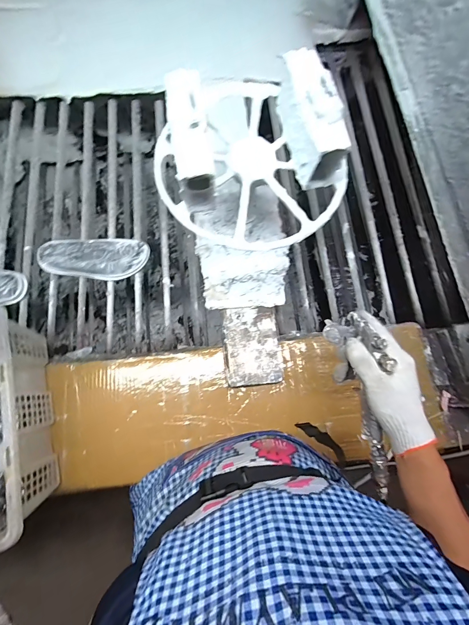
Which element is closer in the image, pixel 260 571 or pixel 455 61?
pixel 260 571

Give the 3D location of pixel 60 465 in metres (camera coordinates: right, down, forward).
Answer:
(-0.331, 0.291, 0.569)

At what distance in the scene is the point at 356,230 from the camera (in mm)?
1140

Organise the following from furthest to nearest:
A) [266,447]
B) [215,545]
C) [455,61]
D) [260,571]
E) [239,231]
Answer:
[455,61]
[239,231]
[266,447]
[215,545]
[260,571]

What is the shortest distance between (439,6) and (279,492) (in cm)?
84.2

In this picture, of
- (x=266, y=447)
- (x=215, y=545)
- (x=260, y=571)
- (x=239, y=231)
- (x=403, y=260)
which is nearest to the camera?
(x=260, y=571)

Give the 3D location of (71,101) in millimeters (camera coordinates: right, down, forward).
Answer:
(-455, -588, 833)

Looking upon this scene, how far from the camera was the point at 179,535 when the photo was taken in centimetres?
26.8

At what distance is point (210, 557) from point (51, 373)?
0.518 meters

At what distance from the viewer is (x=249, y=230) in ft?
1.980

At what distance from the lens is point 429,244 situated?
2.429 ft

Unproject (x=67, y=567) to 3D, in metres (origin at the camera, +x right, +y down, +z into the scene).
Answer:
(-0.654, 0.998, 1.170)

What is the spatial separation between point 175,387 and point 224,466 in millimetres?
279

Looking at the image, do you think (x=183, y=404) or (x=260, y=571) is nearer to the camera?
(x=260, y=571)

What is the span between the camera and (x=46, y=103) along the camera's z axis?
0.852m

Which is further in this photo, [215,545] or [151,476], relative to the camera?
[151,476]

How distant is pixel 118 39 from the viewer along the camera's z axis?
81.0 cm

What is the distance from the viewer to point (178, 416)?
59.5 centimetres

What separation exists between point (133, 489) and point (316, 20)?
128.0 cm

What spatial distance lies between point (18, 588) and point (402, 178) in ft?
5.996

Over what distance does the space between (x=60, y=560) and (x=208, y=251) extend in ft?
4.508

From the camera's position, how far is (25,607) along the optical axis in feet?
3.439

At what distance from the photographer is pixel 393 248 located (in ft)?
2.505
